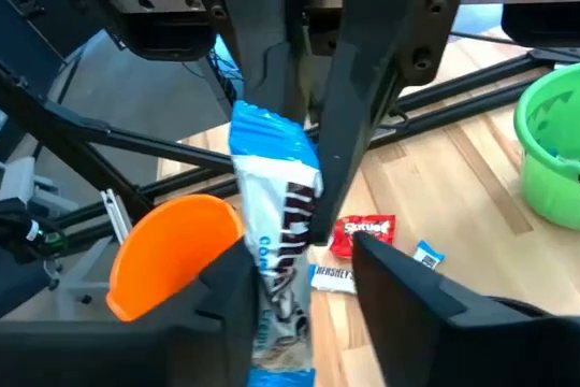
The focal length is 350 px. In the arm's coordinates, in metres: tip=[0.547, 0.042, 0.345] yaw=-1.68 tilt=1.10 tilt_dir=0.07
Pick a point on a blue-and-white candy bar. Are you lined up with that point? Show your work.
Blue-and-white candy bar: pixel (276, 232)
Going straight down, the gripper lands at: (317, 250)
Error right in the picture ≈ -0.004 m
Error up in the picture ≈ -0.008 m, ignoring height (the point only appears above the landing spot because of the viewpoint)
Picture right, in the arm's axes = (cos(yaw), sin(yaw)) = (cos(-1.68), sin(-1.68)) = (-0.109, -0.994)
Picture up, in the arm's axes = (-sin(yaw), cos(yaw)) = (0.994, -0.109)
Move = error right · picture right + error up · picture up = -0.004 · (-0.109, -0.994) + (-0.008) · (0.994, -0.109) = (-0.008, 0.005) m
New position = tip + move = (0.547, 0.042) + (-0.008, 0.005) = (0.539, 0.047) m
Length of the move = √((-0.008)² + 0.005²) = 0.009 m
Lined up (within 0.02 m)? 0.009 < 0.02, so yes
